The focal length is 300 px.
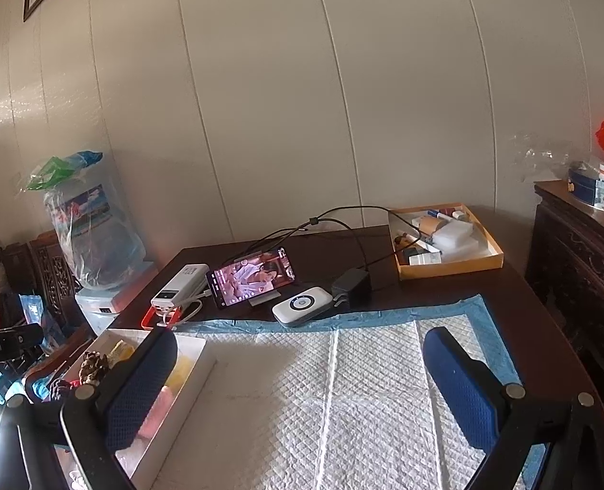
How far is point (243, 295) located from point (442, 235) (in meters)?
0.41

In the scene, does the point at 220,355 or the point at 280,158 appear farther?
the point at 280,158

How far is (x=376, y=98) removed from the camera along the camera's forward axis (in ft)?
2.12

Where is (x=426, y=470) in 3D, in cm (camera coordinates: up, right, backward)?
(-21.9, 12.1, -20.4)

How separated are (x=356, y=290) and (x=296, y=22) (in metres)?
0.65

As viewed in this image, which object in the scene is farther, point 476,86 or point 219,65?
point 219,65

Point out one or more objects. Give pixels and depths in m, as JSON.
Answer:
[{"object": "power bank", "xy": [181, 288], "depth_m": 0.563}, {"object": "phone", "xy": [252, 275], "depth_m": 0.542}]

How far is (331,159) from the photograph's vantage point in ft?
2.42

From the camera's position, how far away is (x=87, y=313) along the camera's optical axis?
82.1 cm

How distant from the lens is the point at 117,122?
784mm

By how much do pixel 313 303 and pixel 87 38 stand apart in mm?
1173

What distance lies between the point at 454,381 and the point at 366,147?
2.295 feet

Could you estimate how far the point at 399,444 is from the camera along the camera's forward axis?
0.24 metres

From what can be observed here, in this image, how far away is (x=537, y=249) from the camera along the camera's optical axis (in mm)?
672

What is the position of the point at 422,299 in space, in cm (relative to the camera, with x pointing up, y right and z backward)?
(-8.9, 19.6, -45.0)

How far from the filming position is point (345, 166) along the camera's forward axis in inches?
29.07

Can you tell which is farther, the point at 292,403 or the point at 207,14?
the point at 207,14

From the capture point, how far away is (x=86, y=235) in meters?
0.72
